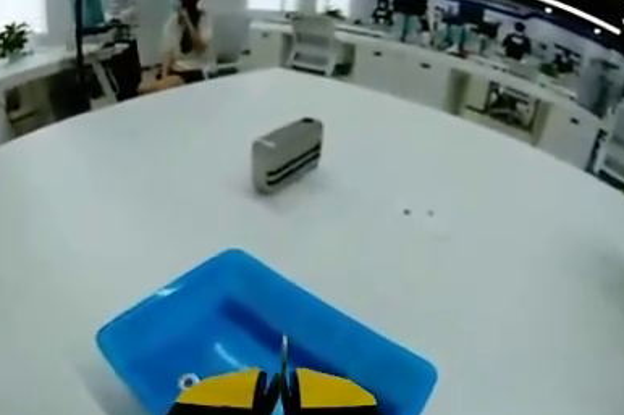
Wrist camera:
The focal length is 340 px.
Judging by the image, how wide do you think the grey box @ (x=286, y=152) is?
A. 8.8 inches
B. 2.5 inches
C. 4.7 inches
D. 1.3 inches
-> B
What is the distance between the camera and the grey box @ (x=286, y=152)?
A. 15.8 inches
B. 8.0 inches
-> A
